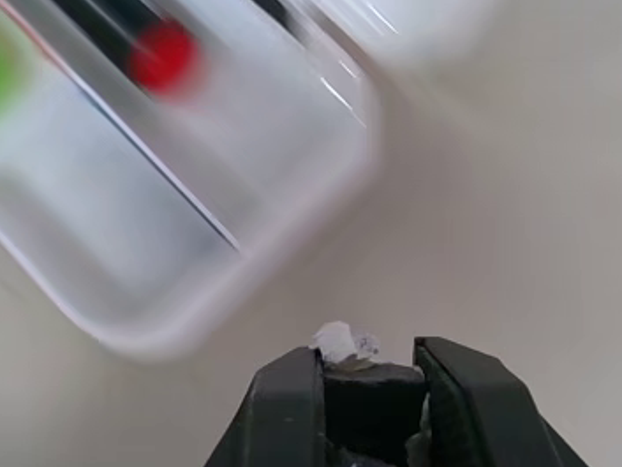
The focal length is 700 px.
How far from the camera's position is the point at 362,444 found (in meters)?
0.087

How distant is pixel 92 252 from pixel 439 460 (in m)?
0.126

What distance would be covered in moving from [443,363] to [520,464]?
0.021 meters

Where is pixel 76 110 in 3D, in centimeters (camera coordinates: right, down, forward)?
(-6.3, -3.3, 19.0)

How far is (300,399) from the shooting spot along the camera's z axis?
0.250ft

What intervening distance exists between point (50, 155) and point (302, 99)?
0.069 meters

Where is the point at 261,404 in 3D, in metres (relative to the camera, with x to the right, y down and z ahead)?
(-0.005, 0.019, 0.075)

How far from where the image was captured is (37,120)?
19.0cm

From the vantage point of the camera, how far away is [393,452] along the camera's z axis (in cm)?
8.7

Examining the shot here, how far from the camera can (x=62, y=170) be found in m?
0.188

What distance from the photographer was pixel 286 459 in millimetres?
67

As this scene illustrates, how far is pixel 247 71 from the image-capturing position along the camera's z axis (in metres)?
0.188

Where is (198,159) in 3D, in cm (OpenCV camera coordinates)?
(-2.9, -1.9, 18.4)

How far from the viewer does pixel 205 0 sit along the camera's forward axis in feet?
0.634

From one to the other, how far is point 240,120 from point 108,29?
0.041 meters

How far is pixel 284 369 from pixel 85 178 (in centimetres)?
11.9

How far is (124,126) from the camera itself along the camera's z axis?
188 mm
